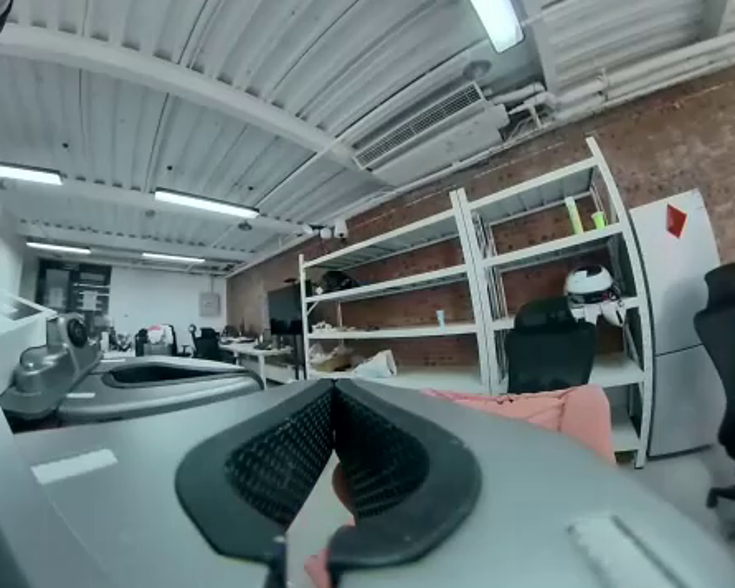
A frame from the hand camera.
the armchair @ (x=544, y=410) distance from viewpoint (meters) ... 0.7
